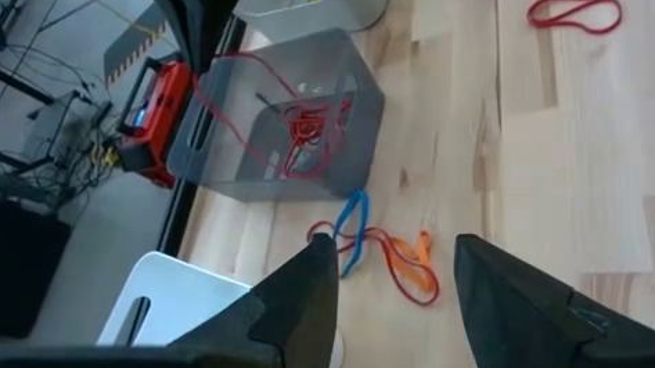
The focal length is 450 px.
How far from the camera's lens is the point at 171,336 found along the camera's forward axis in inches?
16.54

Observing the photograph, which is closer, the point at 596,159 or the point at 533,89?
the point at 596,159

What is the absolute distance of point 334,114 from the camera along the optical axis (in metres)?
0.388

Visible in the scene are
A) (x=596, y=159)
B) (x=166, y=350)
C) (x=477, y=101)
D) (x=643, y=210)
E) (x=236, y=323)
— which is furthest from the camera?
(x=477, y=101)

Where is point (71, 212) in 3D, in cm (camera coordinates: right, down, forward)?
(-149.4, 16.4, 271.8)

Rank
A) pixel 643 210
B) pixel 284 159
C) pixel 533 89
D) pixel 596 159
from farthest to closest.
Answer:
pixel 284 159 > pixel 533 89 > pixel 596 159 > pixel 643 210

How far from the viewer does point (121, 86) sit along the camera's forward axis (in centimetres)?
312.8

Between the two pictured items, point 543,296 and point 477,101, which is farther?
point 477,101

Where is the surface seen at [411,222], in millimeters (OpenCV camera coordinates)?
(69, 31, 361)

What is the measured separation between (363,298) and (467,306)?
0.271m

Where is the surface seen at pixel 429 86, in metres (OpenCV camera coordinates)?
(0.095, -0.091, 0.409)

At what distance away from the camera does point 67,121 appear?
3369 mm

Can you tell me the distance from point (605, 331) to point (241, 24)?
66.1 centimetres

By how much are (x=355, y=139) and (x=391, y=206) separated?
0.230 ft

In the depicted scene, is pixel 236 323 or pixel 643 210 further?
pixel 643 210

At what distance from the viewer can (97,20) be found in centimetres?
401.0

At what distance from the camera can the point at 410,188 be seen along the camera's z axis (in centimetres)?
37.5

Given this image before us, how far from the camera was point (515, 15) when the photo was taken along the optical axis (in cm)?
38.5

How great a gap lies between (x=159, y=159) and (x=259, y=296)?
1.757 metres

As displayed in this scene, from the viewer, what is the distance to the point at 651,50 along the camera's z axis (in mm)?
303

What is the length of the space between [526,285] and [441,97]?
13.46 inches

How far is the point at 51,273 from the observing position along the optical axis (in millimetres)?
2523

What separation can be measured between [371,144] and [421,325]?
0.170 m
